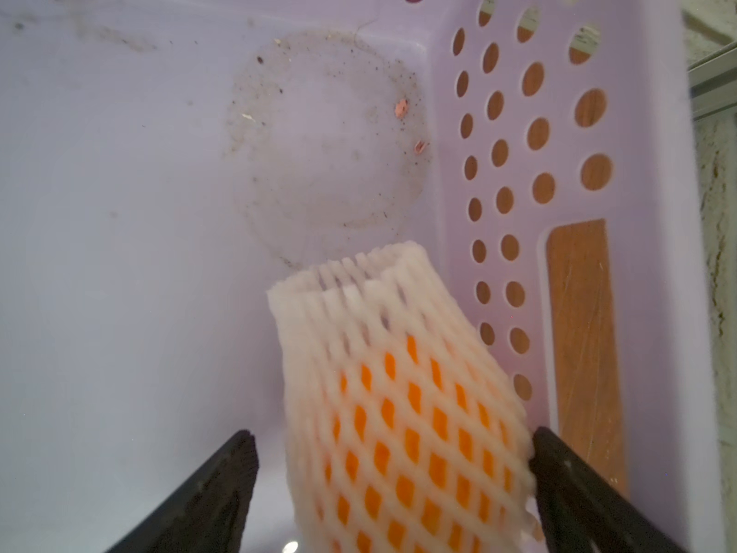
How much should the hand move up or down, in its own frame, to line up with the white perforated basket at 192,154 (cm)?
7.4 up
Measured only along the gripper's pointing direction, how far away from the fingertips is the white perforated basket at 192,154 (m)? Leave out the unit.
0.046
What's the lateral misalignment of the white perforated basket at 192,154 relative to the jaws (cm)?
6.8 left
